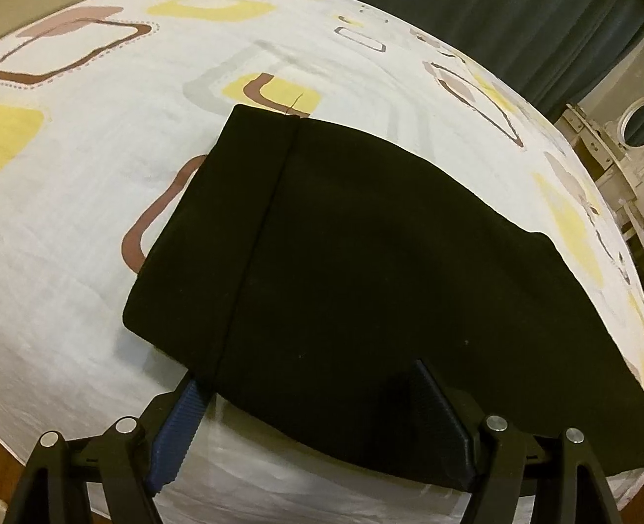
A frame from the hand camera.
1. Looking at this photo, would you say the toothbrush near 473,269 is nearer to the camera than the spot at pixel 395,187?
I don't see the toothbrush anywhere in the frame.
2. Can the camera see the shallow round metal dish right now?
no
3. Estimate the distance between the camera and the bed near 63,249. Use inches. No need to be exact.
About 4 inches from the camera.
